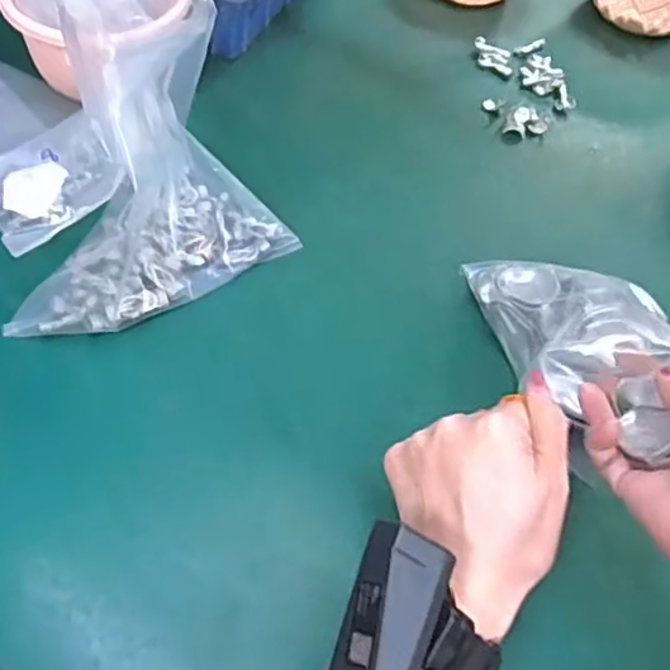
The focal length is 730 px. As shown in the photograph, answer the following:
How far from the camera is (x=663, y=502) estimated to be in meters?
0.374

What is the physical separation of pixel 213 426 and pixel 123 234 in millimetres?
149

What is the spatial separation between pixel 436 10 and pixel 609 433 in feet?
1.720

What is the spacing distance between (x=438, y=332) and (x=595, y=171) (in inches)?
9.68

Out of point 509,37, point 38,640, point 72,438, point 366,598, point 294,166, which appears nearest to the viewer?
point 366,598

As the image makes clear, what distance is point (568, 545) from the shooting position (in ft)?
1.479

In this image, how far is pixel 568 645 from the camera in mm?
426

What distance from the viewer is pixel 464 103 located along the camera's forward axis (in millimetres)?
677

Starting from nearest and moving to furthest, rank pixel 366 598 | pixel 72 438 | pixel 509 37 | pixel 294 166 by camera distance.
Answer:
pixel 366 598, pixel 72 438, pixel 294 166, pixel 509 37

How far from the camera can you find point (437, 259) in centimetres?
56.8

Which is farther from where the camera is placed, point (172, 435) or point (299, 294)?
point (299, 294)

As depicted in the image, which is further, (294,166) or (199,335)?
(294,166)

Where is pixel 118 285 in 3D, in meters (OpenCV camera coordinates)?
(-0.146, -0.033, 0.480)

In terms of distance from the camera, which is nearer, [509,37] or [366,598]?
[366,598]

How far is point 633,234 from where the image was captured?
0.630 metres

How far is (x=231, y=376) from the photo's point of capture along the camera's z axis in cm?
48.3

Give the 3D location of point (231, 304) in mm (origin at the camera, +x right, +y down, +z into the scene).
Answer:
(-73, -22, 506)

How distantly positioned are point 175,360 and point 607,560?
10.91 inches

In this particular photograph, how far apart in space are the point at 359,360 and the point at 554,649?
0.194 metres

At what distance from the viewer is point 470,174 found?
0.629m

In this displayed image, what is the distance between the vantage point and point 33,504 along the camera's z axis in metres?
0.413

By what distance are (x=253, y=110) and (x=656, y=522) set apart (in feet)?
1.435

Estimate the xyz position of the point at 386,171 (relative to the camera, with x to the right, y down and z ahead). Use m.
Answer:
(0.043, -0.138, 0.612)
